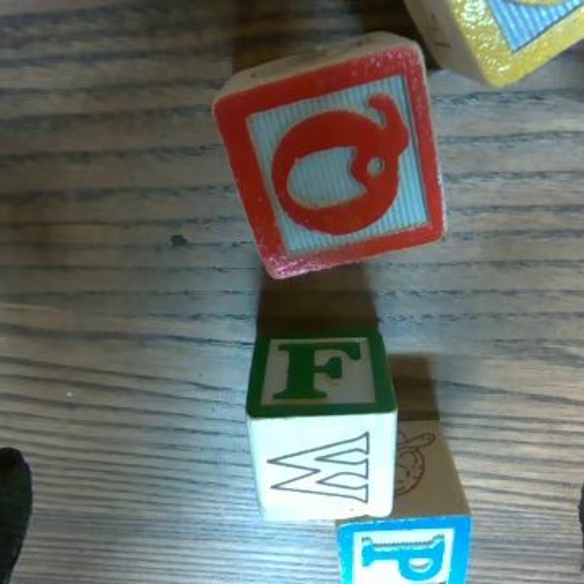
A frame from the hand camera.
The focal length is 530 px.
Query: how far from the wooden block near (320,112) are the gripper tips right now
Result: roughly 6.3 cm
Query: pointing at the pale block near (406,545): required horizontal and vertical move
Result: right: 2.5 cm, down: 3.2 cm
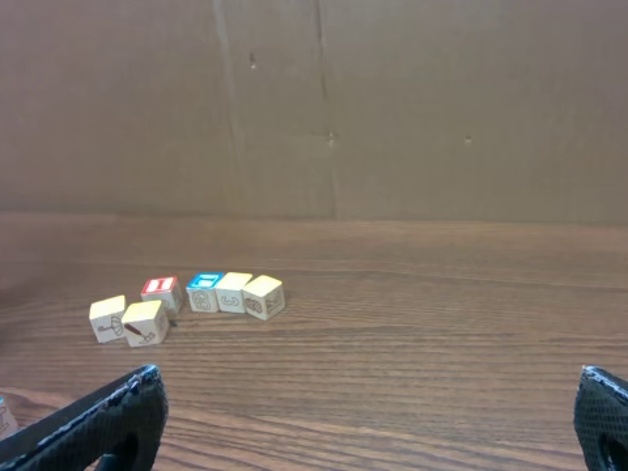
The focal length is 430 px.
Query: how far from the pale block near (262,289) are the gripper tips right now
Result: roughly 34.9 cm
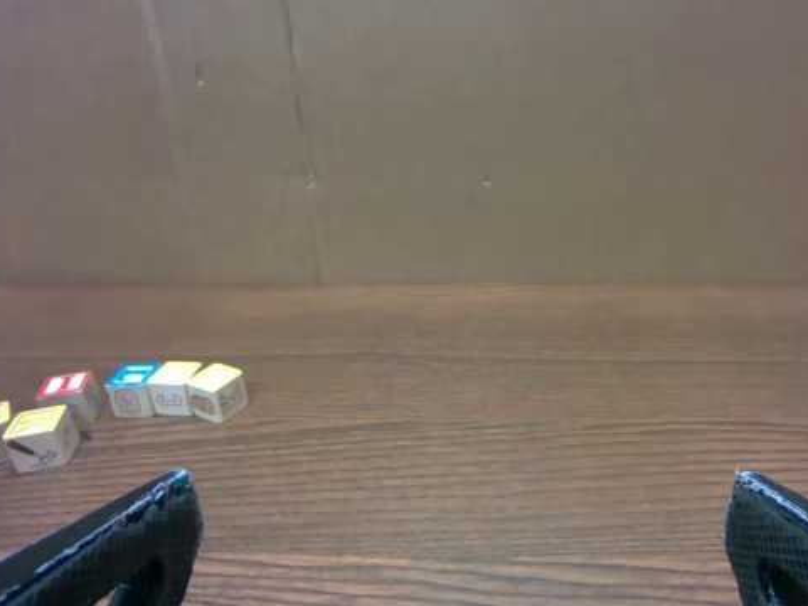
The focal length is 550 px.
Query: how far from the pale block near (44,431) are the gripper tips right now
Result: roughly 38.0 cm
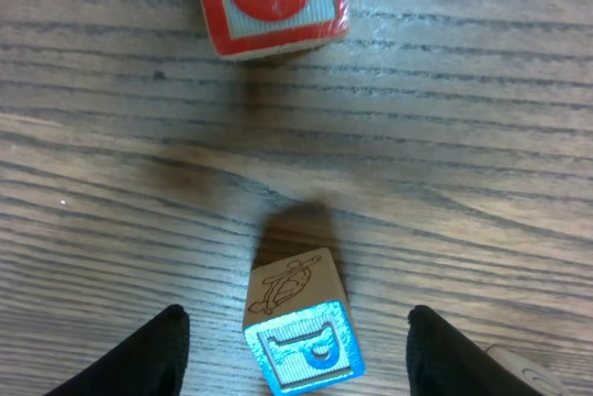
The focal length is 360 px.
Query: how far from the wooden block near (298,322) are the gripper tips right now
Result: roughly 0.5 cm
